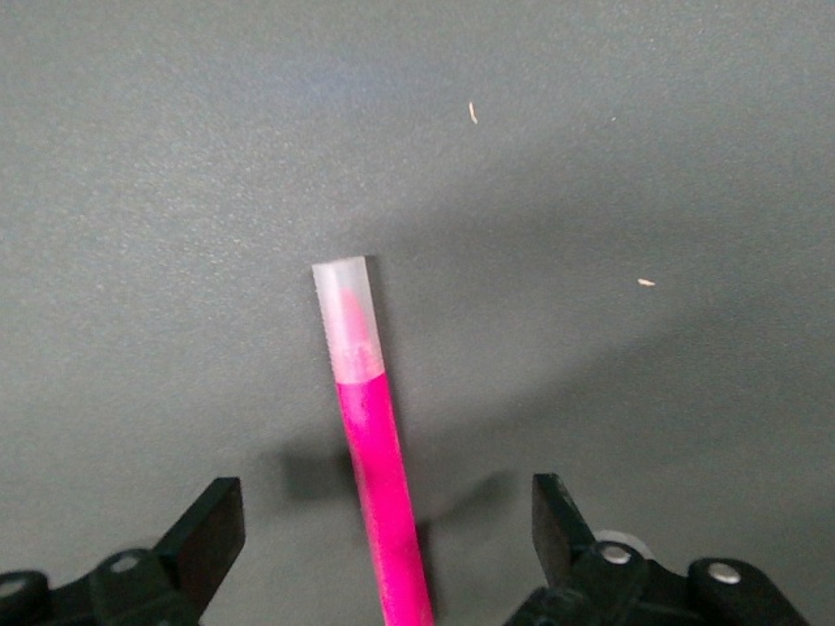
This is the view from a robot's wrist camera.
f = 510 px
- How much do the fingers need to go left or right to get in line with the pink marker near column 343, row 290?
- 1.3 centimeters left
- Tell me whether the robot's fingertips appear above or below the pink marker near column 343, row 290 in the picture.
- below
